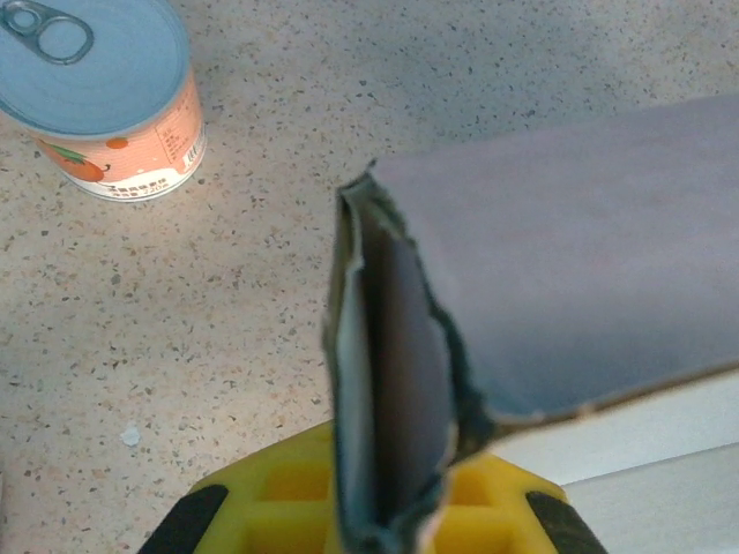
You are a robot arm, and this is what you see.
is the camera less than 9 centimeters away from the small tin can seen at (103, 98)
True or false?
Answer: False.
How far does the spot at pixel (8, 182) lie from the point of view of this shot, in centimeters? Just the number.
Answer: 20.9
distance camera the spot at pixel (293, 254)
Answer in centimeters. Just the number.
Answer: 23.0
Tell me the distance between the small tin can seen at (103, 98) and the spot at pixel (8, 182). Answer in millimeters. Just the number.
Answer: 85
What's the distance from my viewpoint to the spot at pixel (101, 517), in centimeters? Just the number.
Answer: 18.6
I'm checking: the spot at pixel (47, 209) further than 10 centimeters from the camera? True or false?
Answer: True.
